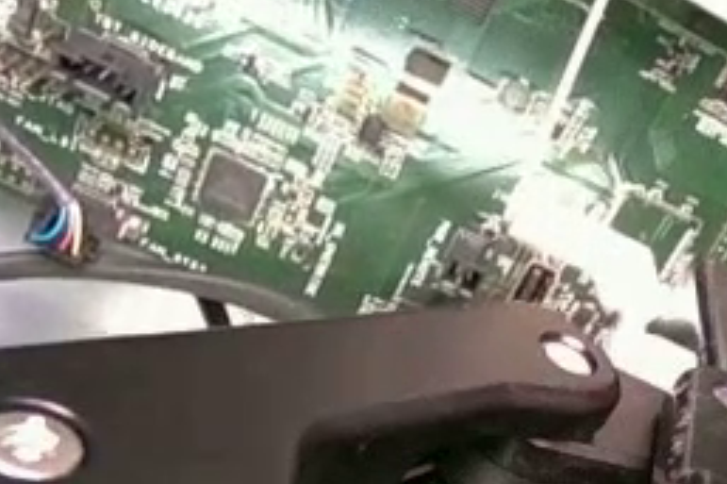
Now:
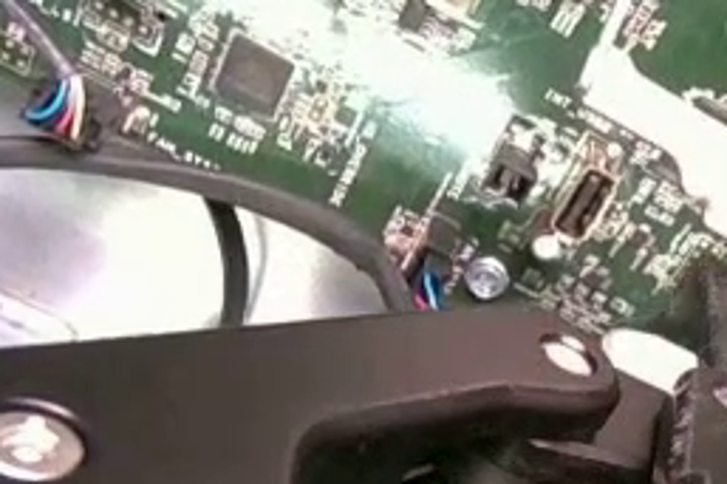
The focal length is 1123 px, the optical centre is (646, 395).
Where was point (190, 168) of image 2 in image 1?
[179, 271]
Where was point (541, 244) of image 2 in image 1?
hidden
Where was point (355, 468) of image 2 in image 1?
on the gripper
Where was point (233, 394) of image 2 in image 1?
on the gripper
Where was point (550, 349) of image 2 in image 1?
on the gripper
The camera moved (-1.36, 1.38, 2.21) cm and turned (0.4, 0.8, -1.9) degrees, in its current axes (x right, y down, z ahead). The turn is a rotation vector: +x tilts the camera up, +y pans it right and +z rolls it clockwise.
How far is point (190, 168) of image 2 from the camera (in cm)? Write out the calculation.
In image 1: (179, 271)
Lens distortion: small
With the camera's turn undone = (179, 271) rotated by (-0.4, -0.8, 1.9) degrees = (165, 262)
Parallax in y = 262 − 168 = 94 px
Pixels from centre = 262 − 395 = -133 px
Depth = (focal length × move down − pixels from centre × move ahead) / parallax = (1123 × 1.38 − (-133) × 2.21) / 94 = (1549.74 − (-293.93)) / 94 = 1843.67 / 94 = 19.6 cm
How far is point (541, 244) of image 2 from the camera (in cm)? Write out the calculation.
In image 1: hidden, so can't triangulate
Estimated depth ≈ 19.6 cm
